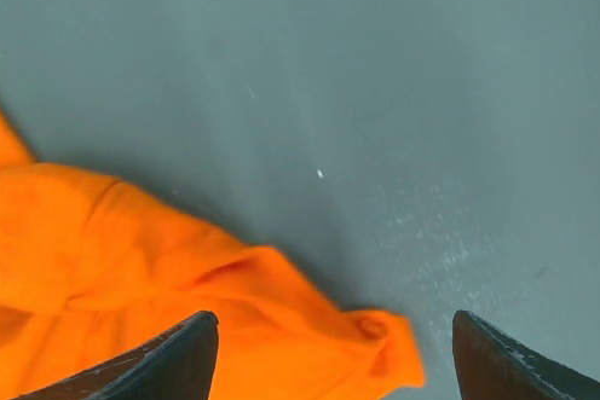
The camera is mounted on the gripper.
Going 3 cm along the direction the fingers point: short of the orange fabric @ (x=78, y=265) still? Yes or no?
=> Yes
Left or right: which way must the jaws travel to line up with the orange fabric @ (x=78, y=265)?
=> Left
